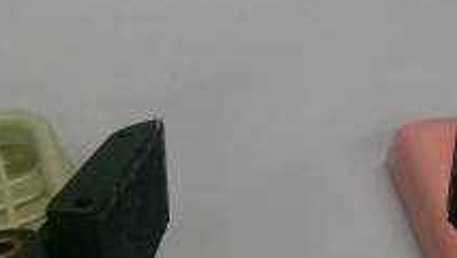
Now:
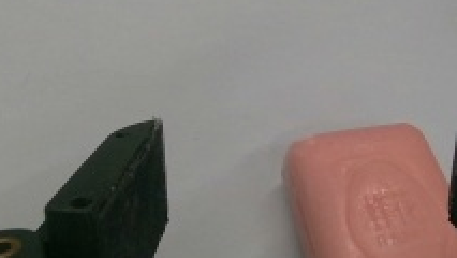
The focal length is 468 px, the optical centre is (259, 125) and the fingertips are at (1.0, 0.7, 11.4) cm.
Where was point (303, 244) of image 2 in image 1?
[410, 205]
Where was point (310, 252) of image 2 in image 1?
[417, 209]
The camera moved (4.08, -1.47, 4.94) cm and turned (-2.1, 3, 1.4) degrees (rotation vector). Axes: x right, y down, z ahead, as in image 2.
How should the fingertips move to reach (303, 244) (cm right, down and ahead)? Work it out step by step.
Match in image 1: (410, 205)
Lens distortion: small
Corrected for the turn = (410, 205) rotated by (2.1, -3, -1.4) degrees = (384, 183)
Disparity in x = 384 - 303 = 81 px
Pixels from centre = 384 - 259 = 125 px
Depth = (focal length * move right - pixels from centre * move ahead) / disparity = (468 * 4.08 - 125 * 4.94) / 81 = (1909.44 - 617.5) / 81 = 1291.94 / 81 = 15.9 cm
Right of the camera = (x - centre x) * depth / focal length = (303 - 259) * 15.9 / 468 = 1.5 cm
Down from the camera = (y - centre y) * depth / focal length = (244 - 125) * 15.9 / 468 = 4.0 cm
Offset = (right, down, depth) - fingertips = (1.5, 4.0, 15.9) - (1.0, 0.7, 11.4) = (0.5, 3.3, 4.5) cm
Between the fingers? no
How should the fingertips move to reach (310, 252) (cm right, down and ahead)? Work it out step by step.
Match in image 1: (417, 209)
Lens distortion: small
Corrected for the turn = (417, 209) rotated by (2.1, -3, -1.4) degrees = (391, 187)
Disparity in x = 391 - 310 = 81 px
Pixels from centre = 391 - 259 = 132 px
Depth = (focal length * move right - pixels from centre * move ahead) / disparity = (468 * 4.08 - 132 * 4.94) / 81 = (1909.44 - 652.08) / 81 = 1257.36 / 81 = 15.5 cm
Right of the camera = (x - centre x) * depth / focal length = (310 - 259) * 15.5 / 468 = 1.7 cm
Down from the camera = (y - centre y) * depth / focal length = (252 - 125) * 15.5 / 468 = 4.2 cm
Offset = (right, down, depth) - fingertips = (1.7, 4.2, 15.5) - (1.0, 0.7, 11.4) = (0.7, 3.5, 4.1) cm
Between the fingers? no
